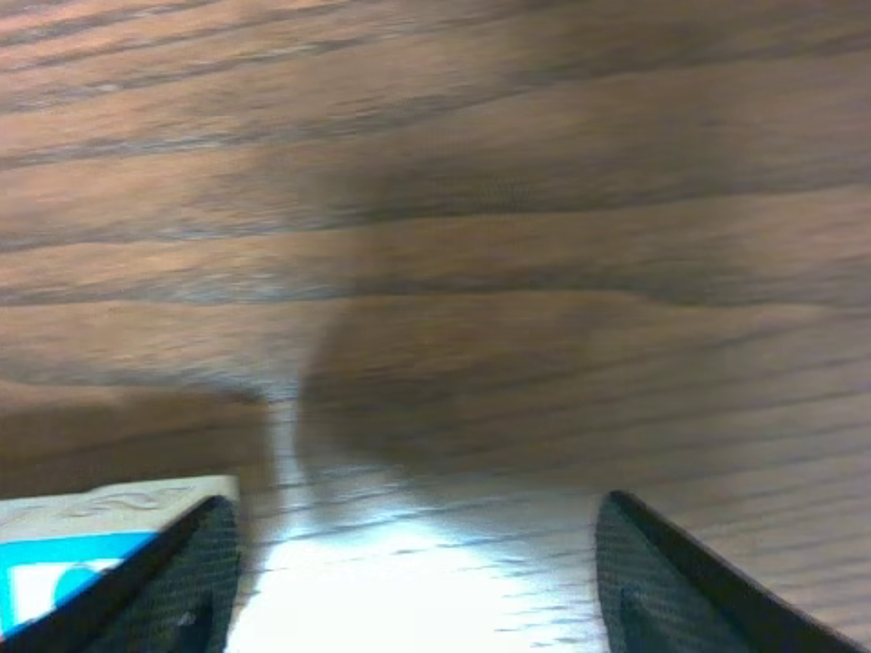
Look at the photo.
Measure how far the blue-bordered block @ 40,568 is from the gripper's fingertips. 2.3 in.
